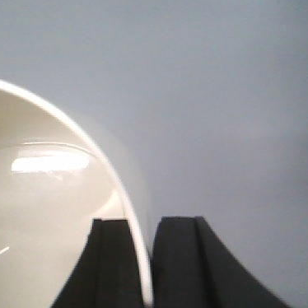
Estimate depth: the point at (0,169). Answer in centimeters. -> 17
Camera distance of the white bin at (9,225), in centimeters? -> 17
in the picture how much farther away the point at (166,42) is than the point at (120,204)
Answer in centimeters. -> 122
am i right that the point at (15,302) is further from camera than the point at (175,283) -> yes
What's the depth to the point at (90,238), in centimeters? -> 10
Please determine how far apart the point at (166,42) and the white bin at (9,225) are. Answer in centimeters. -> 130
